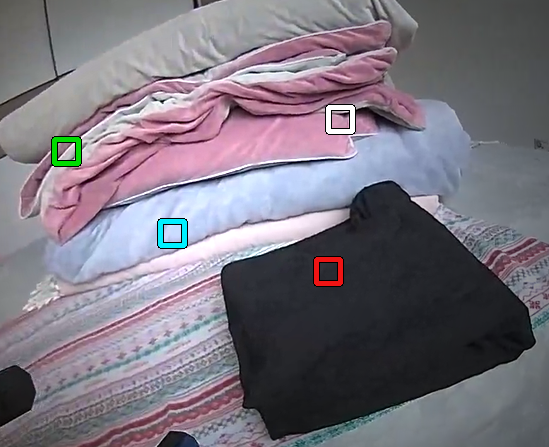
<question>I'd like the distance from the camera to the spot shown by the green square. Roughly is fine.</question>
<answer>92 centimeters</answer>
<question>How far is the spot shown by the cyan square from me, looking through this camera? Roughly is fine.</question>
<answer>93 centimeters</answer>
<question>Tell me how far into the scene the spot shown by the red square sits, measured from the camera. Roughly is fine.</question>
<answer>56 centimeters</answer>
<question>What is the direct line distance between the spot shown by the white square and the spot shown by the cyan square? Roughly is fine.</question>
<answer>42 centimeters</answer>
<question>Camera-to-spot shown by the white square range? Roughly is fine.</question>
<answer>85 centimeters</answer>
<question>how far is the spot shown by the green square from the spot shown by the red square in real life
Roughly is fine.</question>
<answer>70 centimeters</answer>
